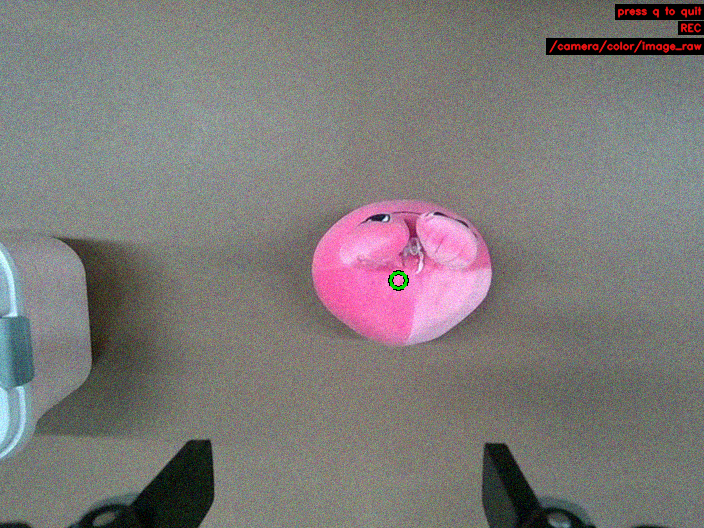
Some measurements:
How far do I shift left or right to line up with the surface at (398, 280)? right by 0.026 m
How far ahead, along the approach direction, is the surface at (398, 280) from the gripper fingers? approx. 0.240 m
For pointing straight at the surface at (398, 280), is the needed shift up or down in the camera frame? up
